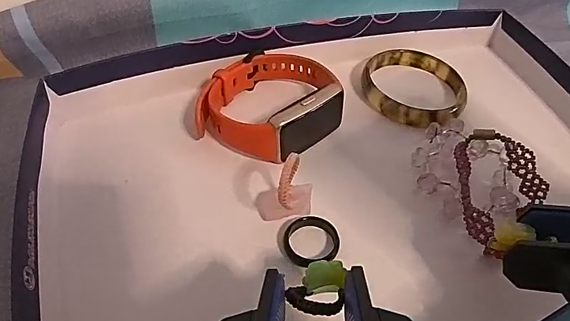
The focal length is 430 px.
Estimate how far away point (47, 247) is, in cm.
14.6
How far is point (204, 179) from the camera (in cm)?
18.5
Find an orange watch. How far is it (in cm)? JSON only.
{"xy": [313, 116], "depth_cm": 18.9}
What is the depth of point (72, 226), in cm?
16.2
